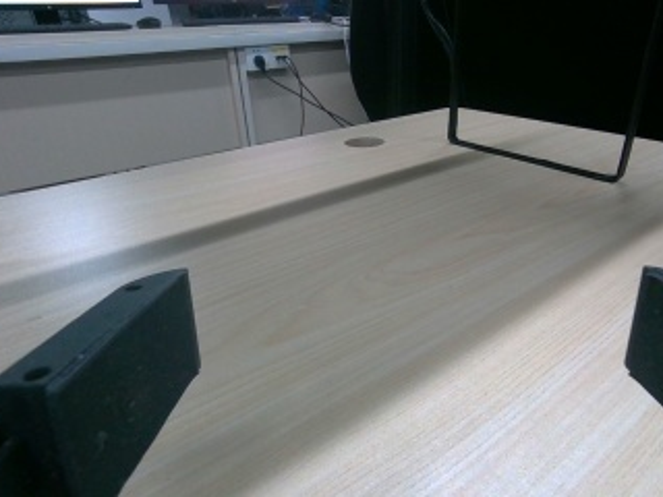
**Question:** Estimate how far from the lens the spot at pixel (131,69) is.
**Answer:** 144.5 centimeters.

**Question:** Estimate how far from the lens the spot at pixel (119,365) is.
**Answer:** 7.1 centimeters.

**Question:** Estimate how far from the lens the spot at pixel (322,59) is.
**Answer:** 175.5 centimeters.

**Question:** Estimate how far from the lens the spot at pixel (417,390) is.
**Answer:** 22.2 centimeters.

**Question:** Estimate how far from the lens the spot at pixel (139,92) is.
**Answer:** 147.8 centimeters.

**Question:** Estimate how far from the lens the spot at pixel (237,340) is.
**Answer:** 26.7 centimeters.

